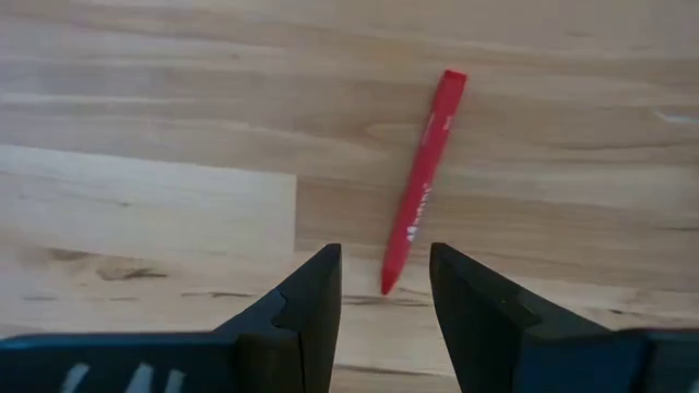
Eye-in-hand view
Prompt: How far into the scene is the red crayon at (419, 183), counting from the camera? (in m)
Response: It's about 0.129m away.

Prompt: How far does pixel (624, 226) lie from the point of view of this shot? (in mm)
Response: It's roughly 129mm from the lens.

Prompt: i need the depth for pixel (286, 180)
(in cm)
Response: Approximately 13.3cm.

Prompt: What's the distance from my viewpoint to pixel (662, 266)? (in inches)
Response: It's 5.2in away.

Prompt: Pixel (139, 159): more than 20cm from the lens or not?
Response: No.

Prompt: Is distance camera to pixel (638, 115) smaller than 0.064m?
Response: No.

